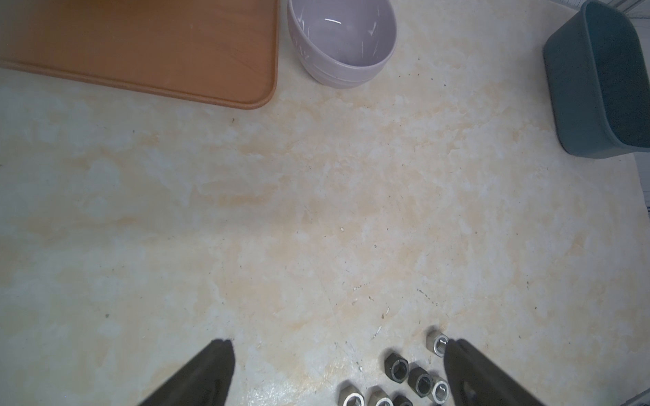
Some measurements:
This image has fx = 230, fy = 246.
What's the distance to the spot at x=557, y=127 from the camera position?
40.1 cm.
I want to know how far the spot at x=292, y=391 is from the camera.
21.7 cm.
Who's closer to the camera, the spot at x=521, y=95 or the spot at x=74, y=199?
The spot at x=74, y=199.
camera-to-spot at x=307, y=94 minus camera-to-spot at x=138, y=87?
5.4 cm.
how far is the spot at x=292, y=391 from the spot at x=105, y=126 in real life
28.7 cm.
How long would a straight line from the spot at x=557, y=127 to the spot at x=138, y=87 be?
61.0 cm.
